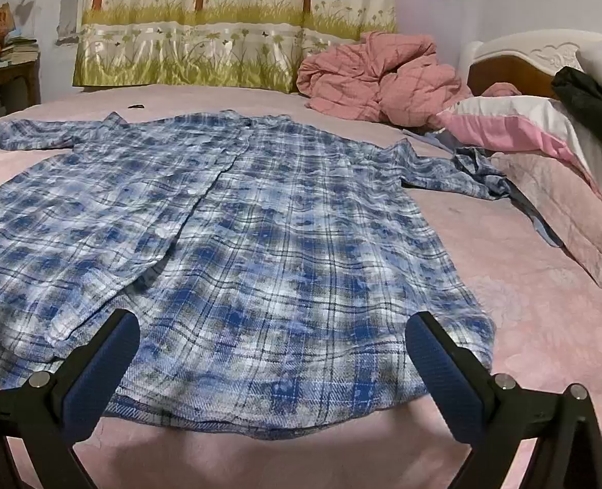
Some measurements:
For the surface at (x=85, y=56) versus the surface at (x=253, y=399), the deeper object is the surface at (x=85, y=56).
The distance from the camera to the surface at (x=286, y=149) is 59.2 centimetres.
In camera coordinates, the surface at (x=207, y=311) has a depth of 20.8 centimetres.
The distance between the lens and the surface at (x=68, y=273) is 20.0 centimetres.
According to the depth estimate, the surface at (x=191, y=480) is 11.8 centimetres from the camera.
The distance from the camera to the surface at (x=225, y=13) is 113.5 centimetres.
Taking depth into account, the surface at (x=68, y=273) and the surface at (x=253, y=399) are 17.4 centimetres apart.
